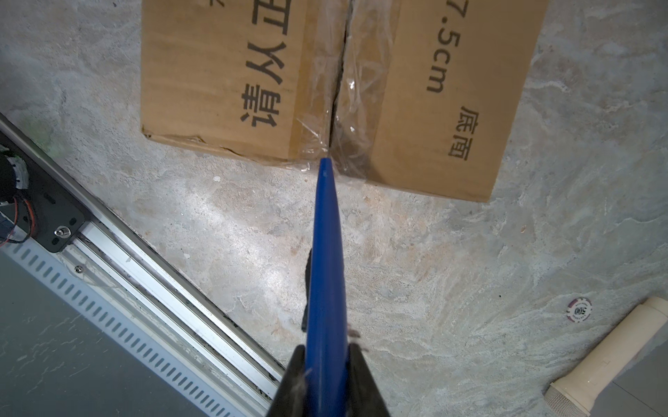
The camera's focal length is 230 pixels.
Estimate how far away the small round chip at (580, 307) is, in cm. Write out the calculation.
Actual span ≈ 4.2 cm
Opposite edges: (569, 319), (588, 300)
Span in the image = sqrt((588 - 569)^2 + (319 - 300)^2) = 27 px
Depth = focal length * actual span / span in the image = 230 * 4.2 / 27 = 35.8 cm
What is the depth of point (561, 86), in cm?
31.2
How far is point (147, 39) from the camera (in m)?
0.12
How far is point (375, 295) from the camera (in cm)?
35.6
